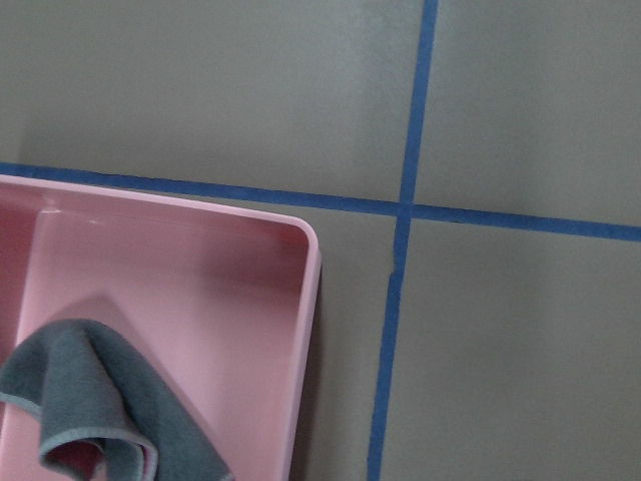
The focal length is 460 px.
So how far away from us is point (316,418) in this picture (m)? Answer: 0.330 m.
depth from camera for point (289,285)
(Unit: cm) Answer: 33.4 cm.
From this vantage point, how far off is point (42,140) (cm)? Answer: 36.3 cm.
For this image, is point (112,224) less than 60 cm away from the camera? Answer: Yes.
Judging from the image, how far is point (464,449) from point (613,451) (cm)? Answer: 9.7 cm.
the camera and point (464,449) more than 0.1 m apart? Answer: Yes.
